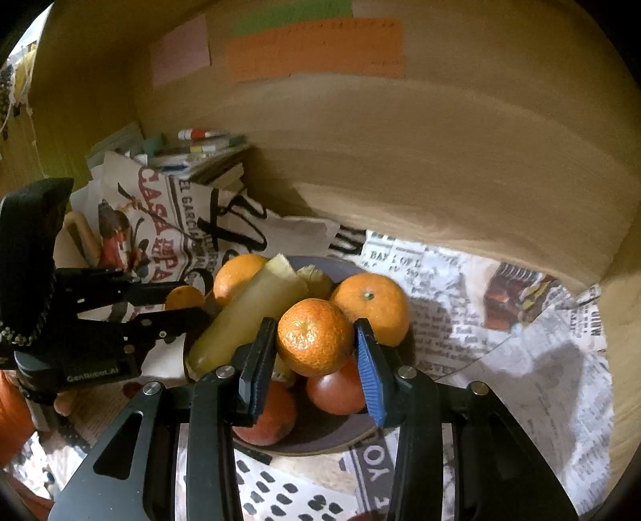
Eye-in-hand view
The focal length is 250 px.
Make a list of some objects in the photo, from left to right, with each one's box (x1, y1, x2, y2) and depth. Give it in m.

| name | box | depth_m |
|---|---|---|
| printed fabric bag | [98, 152, 363, 283] | 0.270 |
| red and white marker | [178, 129, 224, 141] | 0.292 |
| red tomato | [232, 381, 297, 446] | 0.124 |
| dark round bowl | [234, 256, 413, 456] | 0.141 |
| red tomato | [306, 357, 365, 415] | 0.136 |

